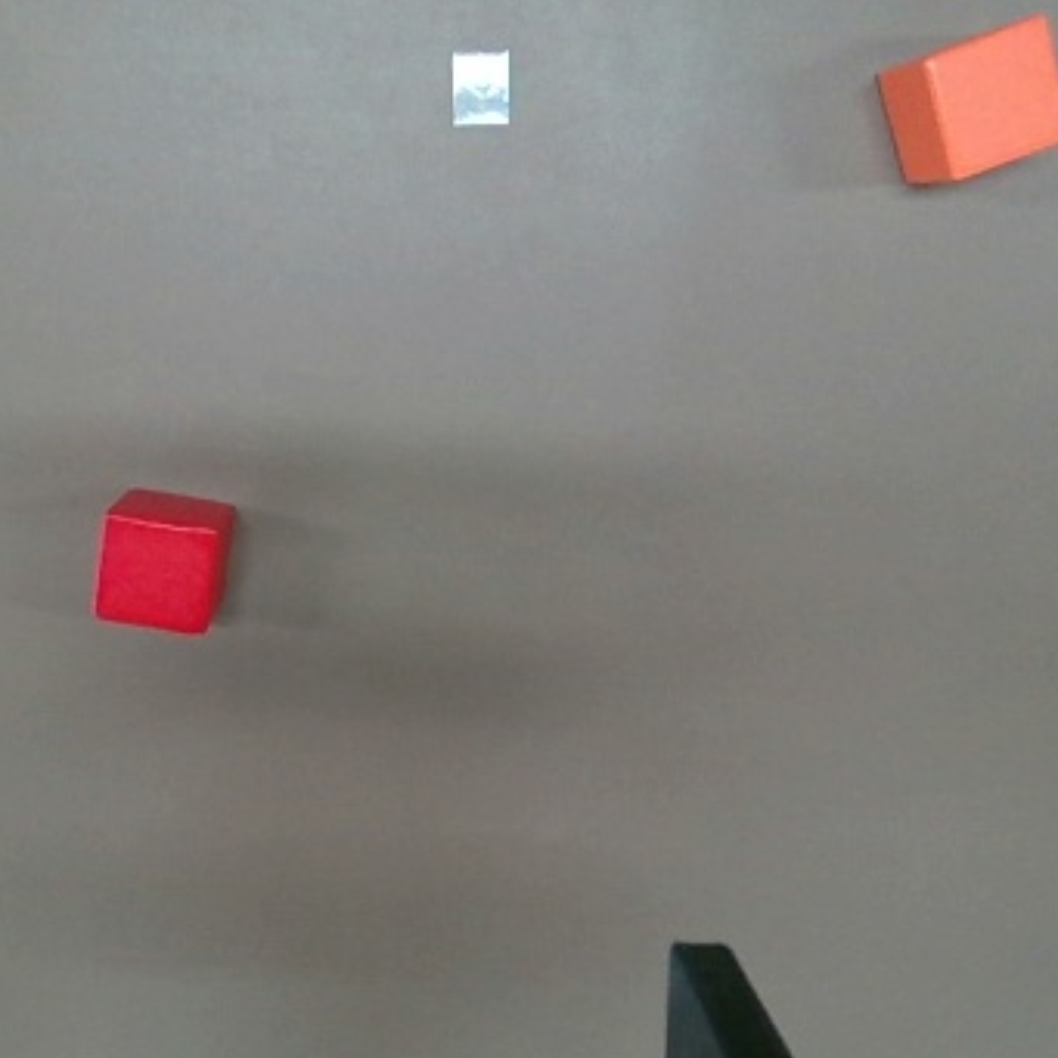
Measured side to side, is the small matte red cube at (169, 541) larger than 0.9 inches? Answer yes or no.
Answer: yes
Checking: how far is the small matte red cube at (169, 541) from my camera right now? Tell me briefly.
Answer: The depth of the small matte red cube at (169, 541) is 20.0 inches.
